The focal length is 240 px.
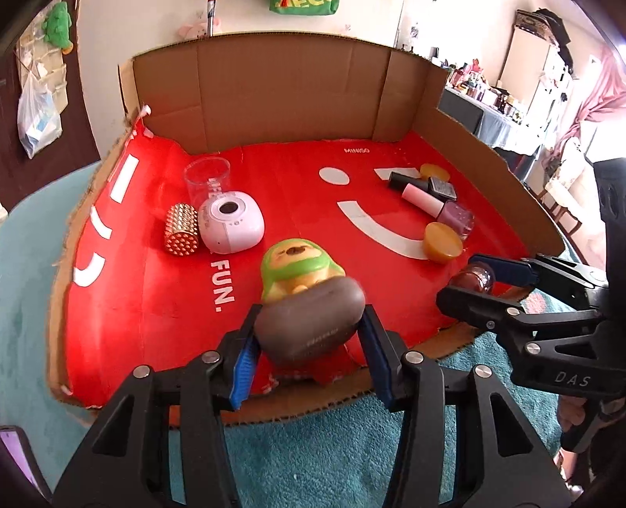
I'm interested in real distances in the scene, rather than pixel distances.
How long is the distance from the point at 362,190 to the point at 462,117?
115.3 centimetres

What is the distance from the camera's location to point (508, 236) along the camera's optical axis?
7.54 inches

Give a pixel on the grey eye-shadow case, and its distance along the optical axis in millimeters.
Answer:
[309, 321], 95 millimeters

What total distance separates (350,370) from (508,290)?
15.6 cm

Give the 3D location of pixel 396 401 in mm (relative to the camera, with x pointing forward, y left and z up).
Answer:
(62, -27, -48)

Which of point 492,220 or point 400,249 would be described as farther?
point 492,220

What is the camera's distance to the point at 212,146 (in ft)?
0.802

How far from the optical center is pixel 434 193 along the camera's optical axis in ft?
0.710

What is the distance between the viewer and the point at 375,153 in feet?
0.938

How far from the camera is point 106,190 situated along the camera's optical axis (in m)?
0.124

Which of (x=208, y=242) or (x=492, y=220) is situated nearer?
(x=208, y=242)

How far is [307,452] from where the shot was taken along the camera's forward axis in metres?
0.094

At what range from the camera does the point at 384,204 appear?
220 millimetres

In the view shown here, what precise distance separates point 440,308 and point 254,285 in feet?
0.385

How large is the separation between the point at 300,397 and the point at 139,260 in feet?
0.422

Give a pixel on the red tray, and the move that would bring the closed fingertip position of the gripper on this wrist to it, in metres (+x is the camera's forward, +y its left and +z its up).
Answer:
[176,313], offset (-0.003, 0.082, -0.004)

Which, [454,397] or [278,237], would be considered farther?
[278,237]

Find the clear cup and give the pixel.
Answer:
(207, 177)

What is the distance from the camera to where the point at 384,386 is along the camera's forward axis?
7.0 cm

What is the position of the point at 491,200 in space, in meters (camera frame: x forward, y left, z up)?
(0.208, -0.200, 0.055)
